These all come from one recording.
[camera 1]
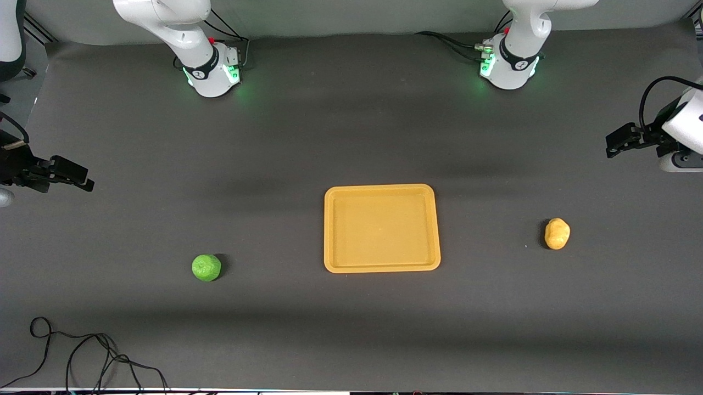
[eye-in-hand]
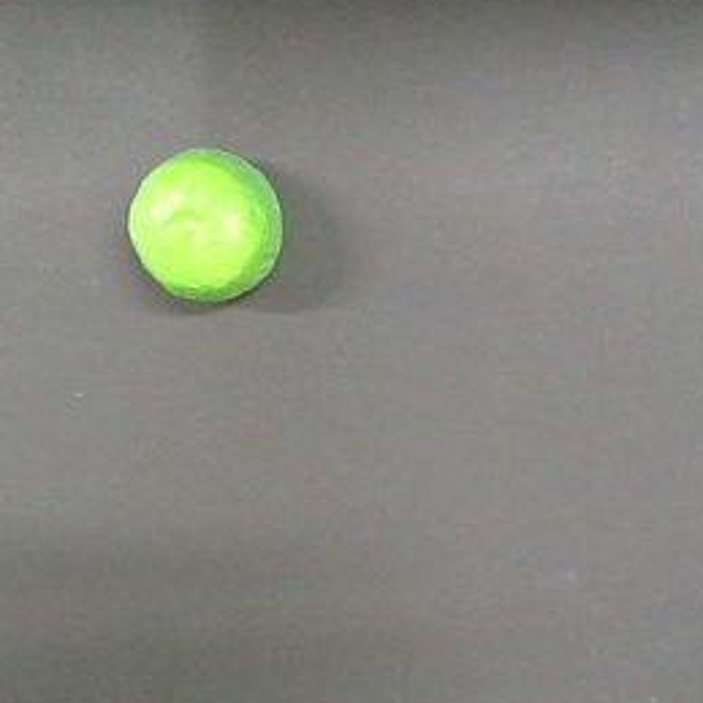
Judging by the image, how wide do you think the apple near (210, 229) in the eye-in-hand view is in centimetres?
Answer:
7.5
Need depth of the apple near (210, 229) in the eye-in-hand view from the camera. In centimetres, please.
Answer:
50.3
